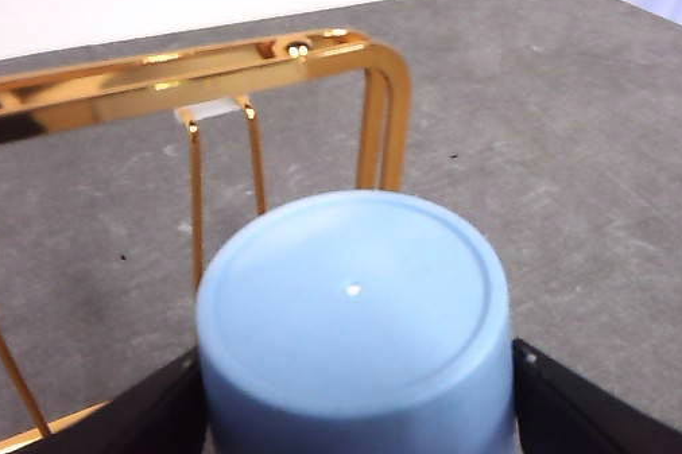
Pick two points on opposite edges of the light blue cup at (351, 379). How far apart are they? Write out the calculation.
Physical size ≈ 5.2 cm
Edges: (205, 386), (511, 372)
Size in pixels = √((511 - 205)² + (386 - 372)²) = 306 px
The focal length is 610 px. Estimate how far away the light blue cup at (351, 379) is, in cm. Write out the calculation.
Distance from the camera = focal length · physical size / size in pixels = 610 · 5.2 / 306 = 10.4 cm
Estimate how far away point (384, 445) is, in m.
0.092
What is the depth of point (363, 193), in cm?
12.5
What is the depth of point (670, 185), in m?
0.434
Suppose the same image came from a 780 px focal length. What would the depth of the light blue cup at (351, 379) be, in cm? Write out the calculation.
Distance from the camera = focal length · physical size / size in pixels = 780 · 5.2 / 306 = 13.3 cm
